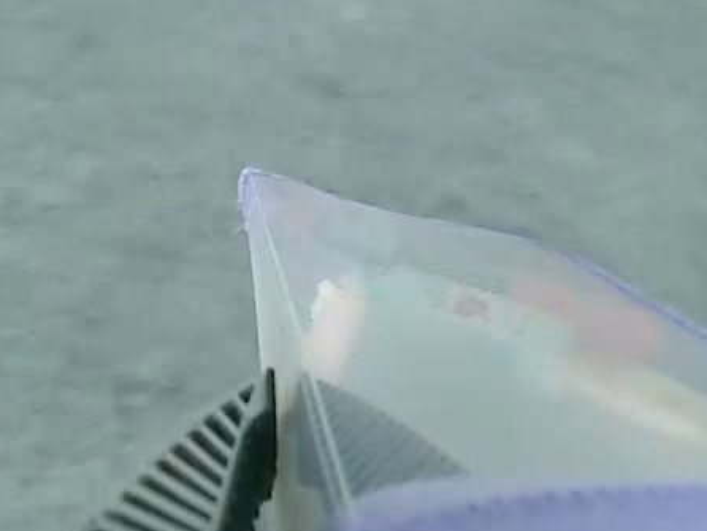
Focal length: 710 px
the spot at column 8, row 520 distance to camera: 11 inches
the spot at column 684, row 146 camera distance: 17 inches
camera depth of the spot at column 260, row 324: 13 inches
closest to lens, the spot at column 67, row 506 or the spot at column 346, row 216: The spot at column 67, row 506
